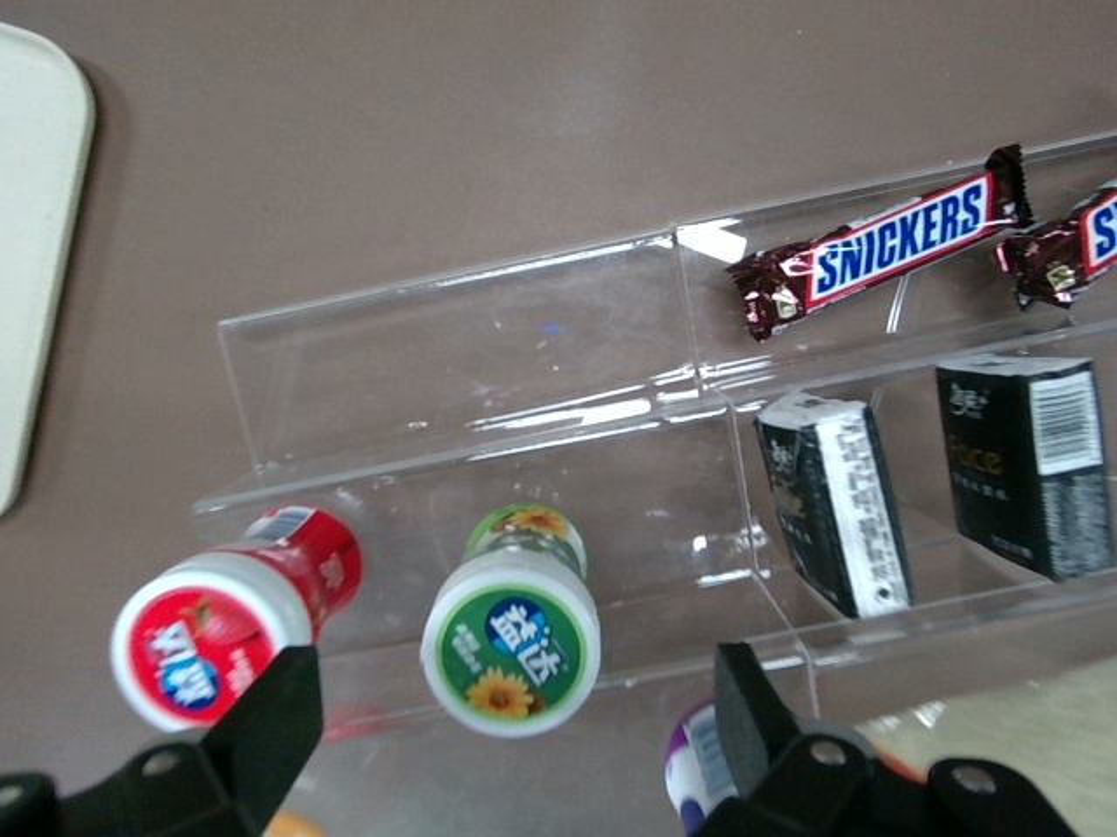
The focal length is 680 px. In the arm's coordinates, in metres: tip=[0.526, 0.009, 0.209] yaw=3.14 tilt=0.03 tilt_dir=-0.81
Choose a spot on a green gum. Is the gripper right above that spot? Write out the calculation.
Green gum: pixel (513, 642)
Where the gripper would land: (537, 582)
Gap right in the picture ≈ -0.007 m
Gap up in the picture ≈ -0.018 m
Picture right, in the arm's axes = (cos(yaw), sin(yaw)) = (cos(3.14), sin(3.14)) = (-1.000, 0.002)
Picture up, in the arm's axes = (-sin(yaw), cos(yaw)) = (-0.002, -1.000)
Move = gap right × picture right + gap up × picture up = -0.007 × (-1.000, 0.002) + (-0.018) × (-0.002, -1.000) = (0.007, 0.018) m
Goal = tip + move = (0.526, 0.009) + (0.007, 0.018) = (0.533, 0.027) m
Length of the move = √(0.007² + 0.018²) = 0.019 m
Lined up (within 0.02 m)? 0.019 < 0.02, so yes
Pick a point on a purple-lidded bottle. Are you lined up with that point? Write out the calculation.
Purple-lidded bottle: pixel (697, 769)
Where the gripper would land: (537, 582)
Gap right in the picture ≈ 0.047 m
Gap up in the picture ≈ -0.057 m
Picture right, in the arm's axes = (cos(yaw), sin(yaw)) = (cos(3.14), sin(3.14)) = (-1.000, 0.002)
Picture up, in the arm's axes = (-sin(yaw), cos(yaw)) = (-0.002, -1.000)
Move = gap right × picture right + gap up × picture up = 0.047 × (-1.000, 0.002) + (-0.057) × (-0.002, -1.000) = (-0.047, 0.057) m
Goal = tip + move = (0.526, 0.009) + (-0.047, 0.057) = (0.479, 0.066) m
Length of the move = √((-0.047)² + 0.057²) = 0.074 m
Lined up (within 0.02 m)? 0.074 ≥ 0.02, so no
